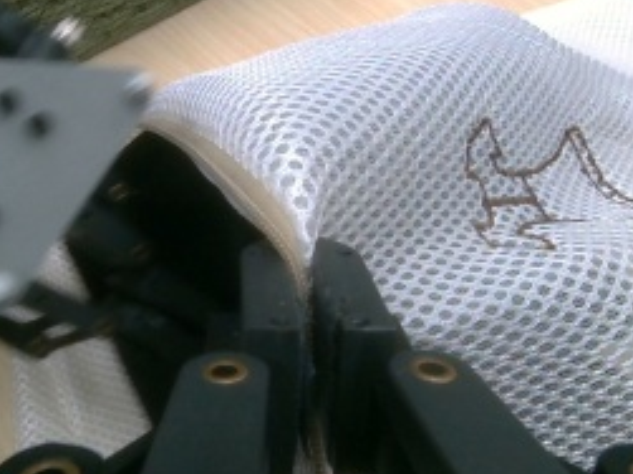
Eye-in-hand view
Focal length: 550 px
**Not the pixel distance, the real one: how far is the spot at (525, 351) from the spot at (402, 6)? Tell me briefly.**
About 31.1 cm, straight-line.

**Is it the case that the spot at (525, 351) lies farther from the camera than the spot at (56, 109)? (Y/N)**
Y

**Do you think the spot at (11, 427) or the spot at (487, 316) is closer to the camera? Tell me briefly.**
The spot at (487, 316).

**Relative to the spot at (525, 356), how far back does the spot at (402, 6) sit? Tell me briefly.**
The gap is 24.7 cm.

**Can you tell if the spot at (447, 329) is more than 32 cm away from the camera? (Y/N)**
N

